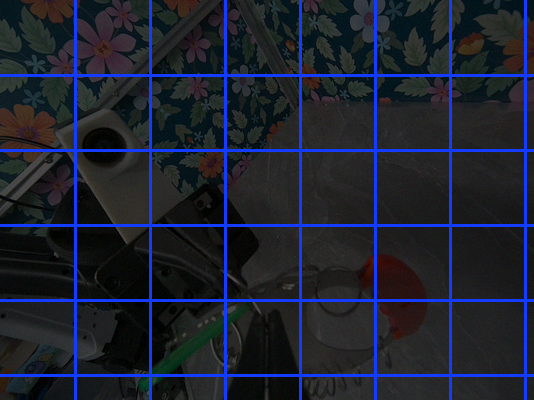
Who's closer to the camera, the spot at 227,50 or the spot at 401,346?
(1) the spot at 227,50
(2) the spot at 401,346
2
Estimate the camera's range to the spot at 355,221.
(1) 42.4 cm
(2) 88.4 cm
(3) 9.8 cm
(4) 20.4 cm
1
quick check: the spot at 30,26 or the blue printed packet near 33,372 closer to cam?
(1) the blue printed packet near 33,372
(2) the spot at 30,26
2
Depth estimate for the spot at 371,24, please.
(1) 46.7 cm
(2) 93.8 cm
1
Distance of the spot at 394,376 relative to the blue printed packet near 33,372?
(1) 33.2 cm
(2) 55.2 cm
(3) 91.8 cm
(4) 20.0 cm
3
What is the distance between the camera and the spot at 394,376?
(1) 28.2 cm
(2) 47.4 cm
1
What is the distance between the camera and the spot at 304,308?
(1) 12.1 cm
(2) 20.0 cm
1
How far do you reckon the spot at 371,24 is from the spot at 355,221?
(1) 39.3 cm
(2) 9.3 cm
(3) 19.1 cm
1
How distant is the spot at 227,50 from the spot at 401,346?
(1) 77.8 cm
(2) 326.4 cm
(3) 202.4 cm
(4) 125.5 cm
1
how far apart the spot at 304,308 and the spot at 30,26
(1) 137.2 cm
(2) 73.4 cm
2
